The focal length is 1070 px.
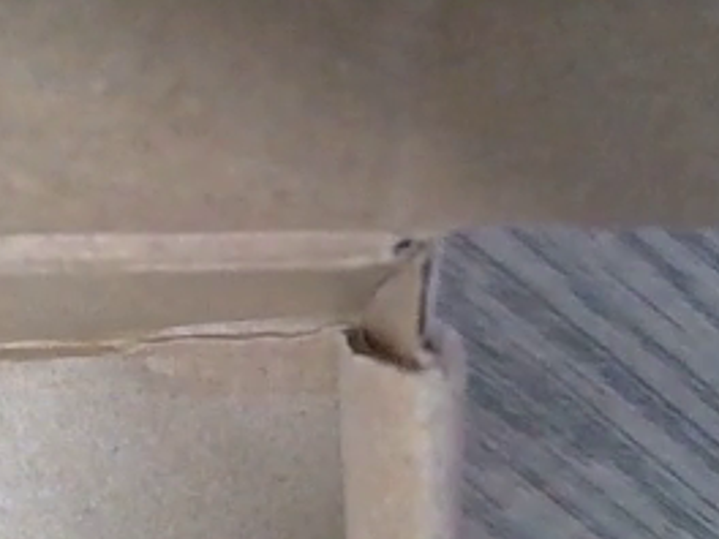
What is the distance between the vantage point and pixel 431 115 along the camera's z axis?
116mm

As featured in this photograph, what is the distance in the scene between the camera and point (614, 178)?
120 mm

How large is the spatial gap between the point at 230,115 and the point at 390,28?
20mm

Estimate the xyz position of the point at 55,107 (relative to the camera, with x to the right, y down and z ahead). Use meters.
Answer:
(-0.031, -0.016, 0.109)

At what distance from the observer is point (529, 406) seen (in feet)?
0.395

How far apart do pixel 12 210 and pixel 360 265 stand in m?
0.036

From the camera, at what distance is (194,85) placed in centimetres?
11.2

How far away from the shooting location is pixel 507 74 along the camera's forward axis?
0.117 meters

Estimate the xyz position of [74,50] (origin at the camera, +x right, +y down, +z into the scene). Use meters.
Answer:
(-0.029, -0.023, 0.110)

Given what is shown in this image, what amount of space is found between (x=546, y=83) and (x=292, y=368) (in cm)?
4.2

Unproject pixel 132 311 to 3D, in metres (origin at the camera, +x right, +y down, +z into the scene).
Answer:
(-0.023, 0.004, 0.109)

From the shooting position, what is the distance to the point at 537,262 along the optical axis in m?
0.122

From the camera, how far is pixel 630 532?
4.76 inches

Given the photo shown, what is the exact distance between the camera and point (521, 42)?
0.384 feet

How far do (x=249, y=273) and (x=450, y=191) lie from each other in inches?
0.96

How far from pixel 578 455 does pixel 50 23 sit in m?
0.074

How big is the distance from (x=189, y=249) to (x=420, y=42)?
3.4 cm

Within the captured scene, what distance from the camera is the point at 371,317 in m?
0.113
